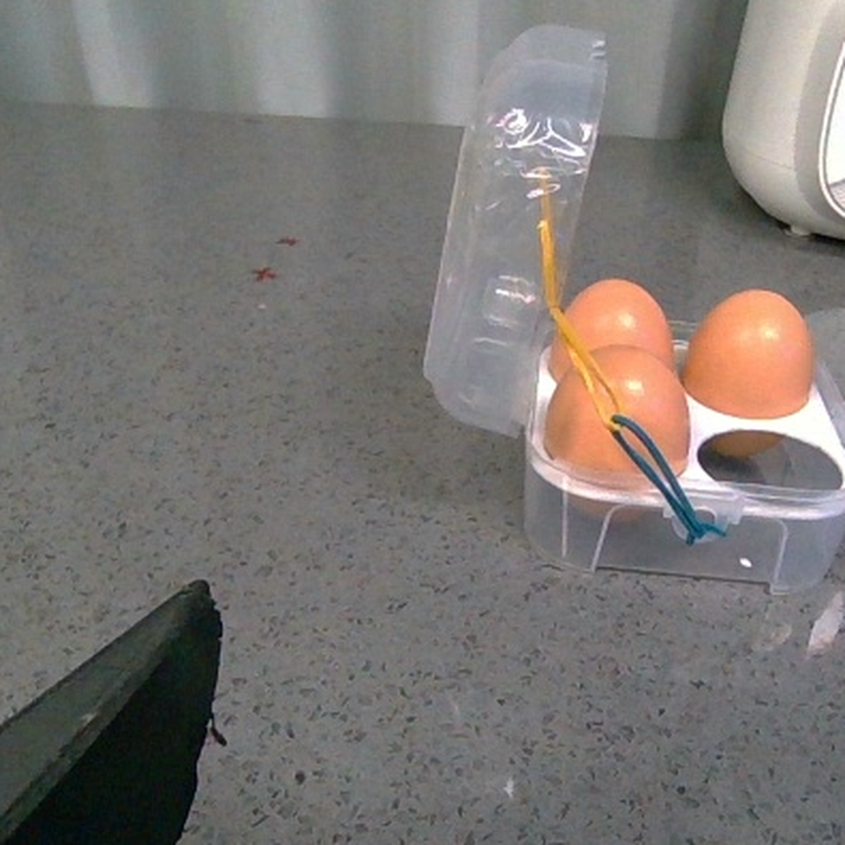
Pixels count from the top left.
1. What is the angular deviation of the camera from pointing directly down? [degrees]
58
